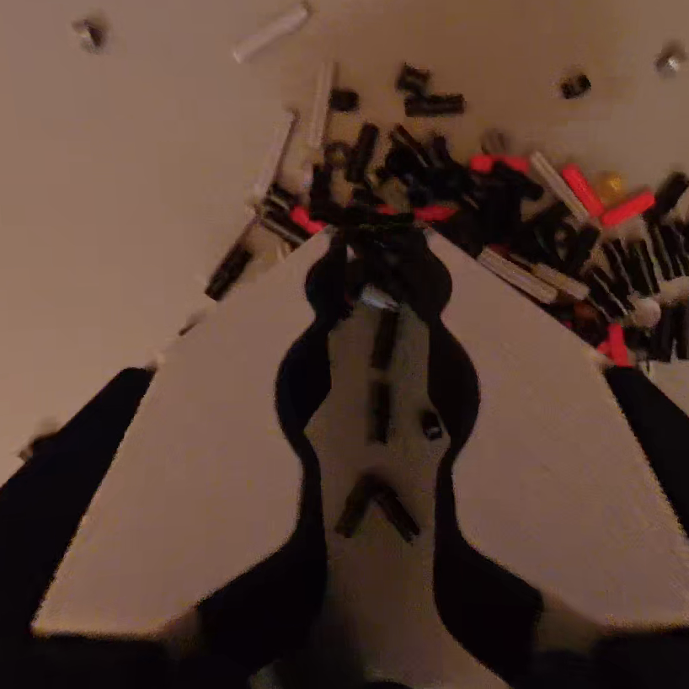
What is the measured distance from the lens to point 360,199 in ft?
0.59

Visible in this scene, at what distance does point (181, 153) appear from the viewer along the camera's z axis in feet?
0.60

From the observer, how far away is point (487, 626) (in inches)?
2.90

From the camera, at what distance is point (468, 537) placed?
7.2cm

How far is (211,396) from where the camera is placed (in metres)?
0.09

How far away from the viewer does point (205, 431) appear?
3.42 inches

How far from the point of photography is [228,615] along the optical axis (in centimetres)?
6.8

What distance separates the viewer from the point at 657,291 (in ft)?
0.60
